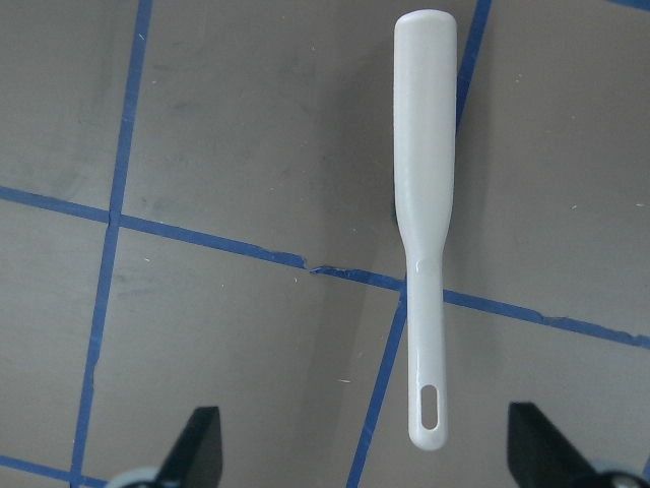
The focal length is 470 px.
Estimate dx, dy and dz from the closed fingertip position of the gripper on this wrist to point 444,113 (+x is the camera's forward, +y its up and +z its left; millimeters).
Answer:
(132, 139, -60)

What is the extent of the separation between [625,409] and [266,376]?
29.6cm

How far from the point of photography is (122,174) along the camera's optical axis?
36.3 centimetres

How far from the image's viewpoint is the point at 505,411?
387 millimetres

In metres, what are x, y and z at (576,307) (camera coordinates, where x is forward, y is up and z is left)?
(0.368, -0.052, -0.193)

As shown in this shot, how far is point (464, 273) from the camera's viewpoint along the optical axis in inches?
14.43

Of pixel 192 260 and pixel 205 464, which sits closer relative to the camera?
pixel 205 464

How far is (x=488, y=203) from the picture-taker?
1.166 ft

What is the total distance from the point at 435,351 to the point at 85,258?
280mm

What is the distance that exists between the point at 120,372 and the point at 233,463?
12.4cm

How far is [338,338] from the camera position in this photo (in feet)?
1.25

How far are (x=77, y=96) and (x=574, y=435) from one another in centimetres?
47.9

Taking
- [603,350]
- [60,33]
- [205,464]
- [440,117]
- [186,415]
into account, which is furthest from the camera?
[186,415]

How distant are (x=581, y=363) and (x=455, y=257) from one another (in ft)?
0.45

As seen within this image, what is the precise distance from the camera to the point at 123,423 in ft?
1.32

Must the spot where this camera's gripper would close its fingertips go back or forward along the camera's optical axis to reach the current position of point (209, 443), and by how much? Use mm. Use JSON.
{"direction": "back", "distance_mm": 29}

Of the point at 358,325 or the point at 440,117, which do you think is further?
the point at 358,325

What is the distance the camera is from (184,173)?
1.185 ft

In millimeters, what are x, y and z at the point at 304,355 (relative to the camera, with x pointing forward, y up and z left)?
(385, -94, 22)

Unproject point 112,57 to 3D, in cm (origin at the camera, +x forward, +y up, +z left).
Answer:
(34.7, 13.6, 16.2)

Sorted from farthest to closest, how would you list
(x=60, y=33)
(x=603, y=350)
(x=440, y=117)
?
(x=603, y=350), (x=60, y=33), (x=440, y=117)

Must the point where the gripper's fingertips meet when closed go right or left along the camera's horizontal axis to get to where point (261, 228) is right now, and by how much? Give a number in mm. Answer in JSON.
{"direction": "left", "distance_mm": 65}

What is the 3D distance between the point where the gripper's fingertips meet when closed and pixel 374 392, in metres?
0.24

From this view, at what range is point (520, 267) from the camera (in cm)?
36.4

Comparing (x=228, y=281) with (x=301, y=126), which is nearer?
(x=301, y=126)

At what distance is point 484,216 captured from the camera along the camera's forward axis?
14.07 inches

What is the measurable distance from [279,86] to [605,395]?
357 mm
